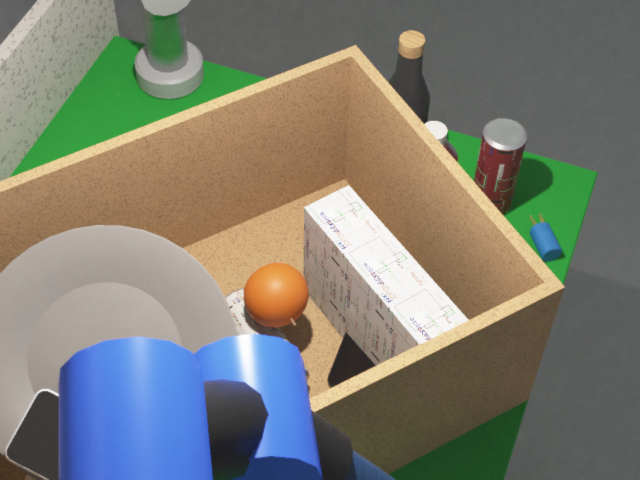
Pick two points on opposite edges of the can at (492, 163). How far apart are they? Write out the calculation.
Physical span ≈ 5.0 cm
Endpoints: (478, 160), (518, 169)
Span in the image = sqrt((518 - 478)^2 + (169 - 160)^2) = 41 px
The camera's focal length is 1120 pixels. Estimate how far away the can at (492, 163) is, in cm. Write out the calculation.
Distance = focal length * physical span / span in the image = 1120 * 5.0 / 41 = 136.6 cm
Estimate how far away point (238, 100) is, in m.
1.255
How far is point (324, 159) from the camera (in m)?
1.418
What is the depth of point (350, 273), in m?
1.207
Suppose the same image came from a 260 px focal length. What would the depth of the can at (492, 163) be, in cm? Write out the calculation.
Distance = focal length * physical span / span in the image = 260 * 5.0 / 41 = 31.7 cm
